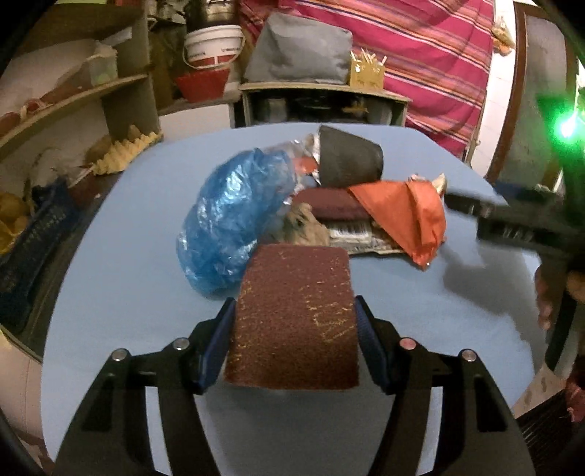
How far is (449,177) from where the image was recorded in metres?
0.322

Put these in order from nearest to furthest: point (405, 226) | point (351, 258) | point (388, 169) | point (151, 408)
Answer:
point (151, 408), point (405, 226), point (351, 258), point (388, 169)

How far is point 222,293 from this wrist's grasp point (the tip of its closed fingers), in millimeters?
68

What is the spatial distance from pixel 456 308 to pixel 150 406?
253mm

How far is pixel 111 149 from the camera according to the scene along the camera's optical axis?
0.601m

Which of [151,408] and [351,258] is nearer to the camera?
[151,408]

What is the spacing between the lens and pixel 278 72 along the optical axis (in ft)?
2.747

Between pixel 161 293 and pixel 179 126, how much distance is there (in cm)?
83.2

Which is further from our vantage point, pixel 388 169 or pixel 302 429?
pixel 388 169

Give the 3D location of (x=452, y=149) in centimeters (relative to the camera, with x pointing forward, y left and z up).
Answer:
(134.9, -126.9, 73.0)

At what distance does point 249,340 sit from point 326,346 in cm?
3.6

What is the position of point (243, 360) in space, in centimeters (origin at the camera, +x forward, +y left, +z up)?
(9.0, 2.2, -5.4)

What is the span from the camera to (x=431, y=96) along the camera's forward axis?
1059mm

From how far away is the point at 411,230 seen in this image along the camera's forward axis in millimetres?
165

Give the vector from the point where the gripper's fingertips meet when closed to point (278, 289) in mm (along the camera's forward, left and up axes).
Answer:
(-13, 7, 9)

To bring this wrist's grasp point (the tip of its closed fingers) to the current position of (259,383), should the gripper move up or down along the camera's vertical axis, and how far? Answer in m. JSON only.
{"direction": "down", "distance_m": 0.027}

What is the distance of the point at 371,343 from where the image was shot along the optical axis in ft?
0.269

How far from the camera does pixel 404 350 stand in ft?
0.223

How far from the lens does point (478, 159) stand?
1.372 m

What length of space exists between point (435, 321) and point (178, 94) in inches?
48.89

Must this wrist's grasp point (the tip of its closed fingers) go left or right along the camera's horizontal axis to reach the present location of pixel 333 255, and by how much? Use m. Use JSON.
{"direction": "right", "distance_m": 0.024}

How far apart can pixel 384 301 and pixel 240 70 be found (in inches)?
47.00

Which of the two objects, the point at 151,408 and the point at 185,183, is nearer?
the point at 151,408

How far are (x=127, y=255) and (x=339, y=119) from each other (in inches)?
41.44

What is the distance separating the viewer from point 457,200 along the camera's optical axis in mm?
143

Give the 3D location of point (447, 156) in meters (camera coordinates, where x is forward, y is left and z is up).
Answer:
(0.398, -0.353, 0.193)

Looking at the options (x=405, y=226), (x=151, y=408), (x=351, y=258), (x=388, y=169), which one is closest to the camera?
(x=151, y=408)
